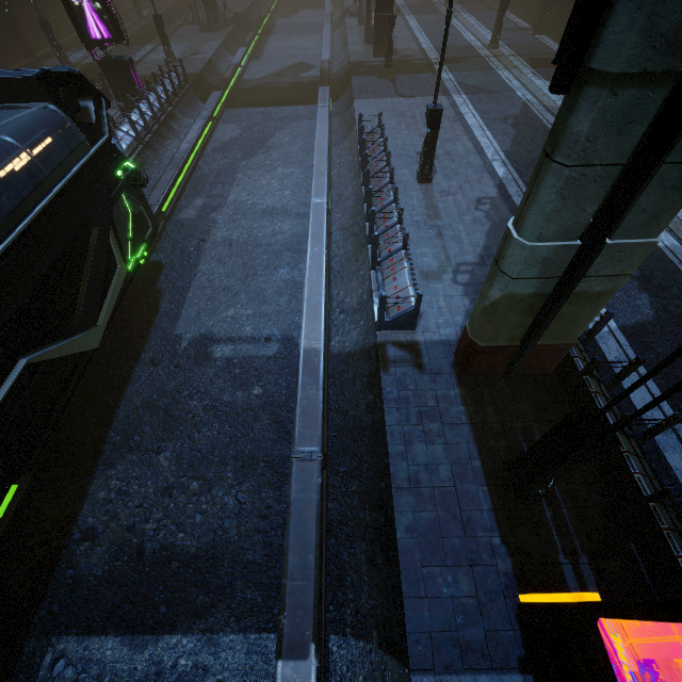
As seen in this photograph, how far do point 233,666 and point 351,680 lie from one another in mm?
2017

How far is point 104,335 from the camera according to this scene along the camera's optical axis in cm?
1020

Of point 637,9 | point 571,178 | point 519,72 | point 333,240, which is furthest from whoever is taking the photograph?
point 519,72

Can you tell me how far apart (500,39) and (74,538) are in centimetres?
3616

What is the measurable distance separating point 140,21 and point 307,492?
46.6 meters

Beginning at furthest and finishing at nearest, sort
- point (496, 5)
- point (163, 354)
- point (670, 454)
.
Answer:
point (496, 5) > point (163, 354) > point (670, 454)

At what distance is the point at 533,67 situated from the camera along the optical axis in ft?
69.0

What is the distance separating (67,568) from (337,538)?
5382 mm

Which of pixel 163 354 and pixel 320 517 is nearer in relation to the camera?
pixel 320 517

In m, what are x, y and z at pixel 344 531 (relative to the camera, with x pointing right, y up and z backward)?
(0.08, -3.84, -6.88)

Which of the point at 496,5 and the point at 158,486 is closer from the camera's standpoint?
the point at 158,486

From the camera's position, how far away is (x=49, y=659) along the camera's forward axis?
19.6ft

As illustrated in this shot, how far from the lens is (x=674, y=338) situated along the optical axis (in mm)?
8359

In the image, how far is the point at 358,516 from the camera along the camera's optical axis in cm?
691

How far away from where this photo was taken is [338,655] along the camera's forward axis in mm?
5801

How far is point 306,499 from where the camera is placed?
6.73m

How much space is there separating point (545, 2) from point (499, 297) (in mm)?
31882

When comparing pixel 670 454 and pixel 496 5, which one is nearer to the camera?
pixel 670 454

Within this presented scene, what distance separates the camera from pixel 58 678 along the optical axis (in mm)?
5812

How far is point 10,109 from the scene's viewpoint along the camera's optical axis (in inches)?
305

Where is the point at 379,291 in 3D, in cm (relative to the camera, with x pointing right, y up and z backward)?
(107, 137, -941)

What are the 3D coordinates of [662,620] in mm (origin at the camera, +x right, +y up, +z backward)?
(2942, -2562, -3123)

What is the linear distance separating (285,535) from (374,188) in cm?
1114
